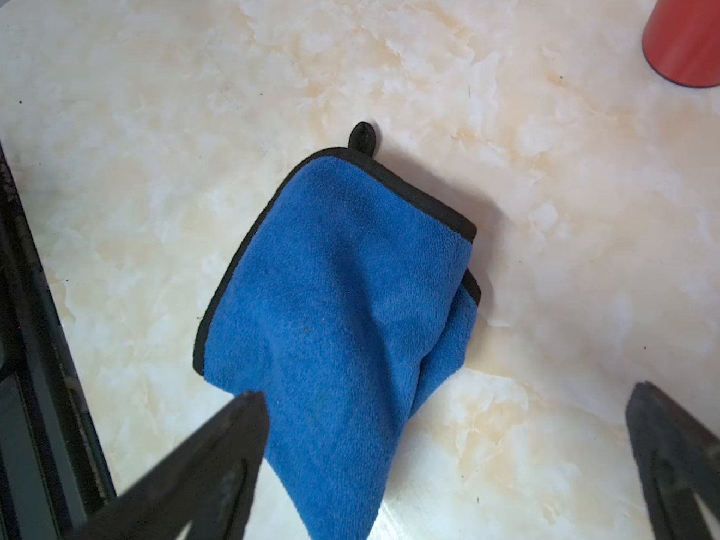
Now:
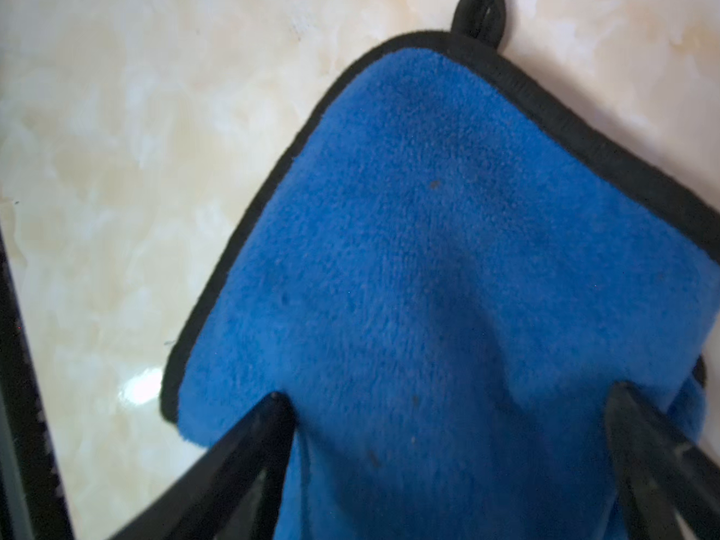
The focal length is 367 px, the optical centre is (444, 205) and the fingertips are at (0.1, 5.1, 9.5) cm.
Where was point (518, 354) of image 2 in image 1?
[376, 289]
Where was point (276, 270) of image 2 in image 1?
[261, 262]
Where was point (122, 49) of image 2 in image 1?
[147, 172]
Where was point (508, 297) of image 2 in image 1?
[371, 263]
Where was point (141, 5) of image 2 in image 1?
[160, 145]
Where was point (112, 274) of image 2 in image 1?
[143, 312]
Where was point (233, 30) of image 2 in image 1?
[223, 154]
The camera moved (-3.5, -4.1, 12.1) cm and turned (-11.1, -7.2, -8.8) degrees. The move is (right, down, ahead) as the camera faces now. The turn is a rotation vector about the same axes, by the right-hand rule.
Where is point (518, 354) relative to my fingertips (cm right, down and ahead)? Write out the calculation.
Same point in image 1: (376, 289)
Lens distortion: small
Without the rotation = (376, 289) rotated by (11.1, 7.2, 8.8) degrees = (418, 209)
Parallax in y = 209 - 354 = -145 px
Pixels from centre = 209 - 205 = 4 px
Depth = (focal length * move down - pixels from centre * move ahead) / parallax = (367 * (-4.1) - 4 * 12.1) / (-145) = (-1504.7 - 48.4) / (-145) = -1553.1 / (-145) = 10.7 cm
Right of the camera ~ 2.2 cm
Down from the camera ~ 4.0 cm
From the fingertips = (right, down, depth) - fingertips = (2.2, 4.0, 10.7) - (0.1, 5.1, 9.5) = (2.1, -1.1, 1.2) cm
Would the fingertips close on that exact spot? no
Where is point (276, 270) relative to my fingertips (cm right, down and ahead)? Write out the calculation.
Same point in image 1: (261, 262)
Lens distortion: small
Without the rotation = (261, 262) rotated by (11.1, 7.2, 8.8) degrees = (315, 166)
Parallax in y = 166 - 270 = -104 px
Pixels from centre = 166 - 205 = -39 px
Depth = (focal length * move down - pixels from centre * move ahead) / parallax = (367 * (-4.1) - (-39) * 12.1) / (-104) = (-1504.7 - (-471.9)) / (-104) = -1032.8 / (-104) = 9.9 cm
Right of the camera ~ -4.5 cm
Down from the camera ~ 1.6 cm
From the fingertips = (right, down, depth) - fingertips = (-4.5, 1.6, 9.9) - (0.1, 5.1, 9.5) = (-4.6, -3.5, 0.4) cm
Would the fingertips close on that exact spot? no
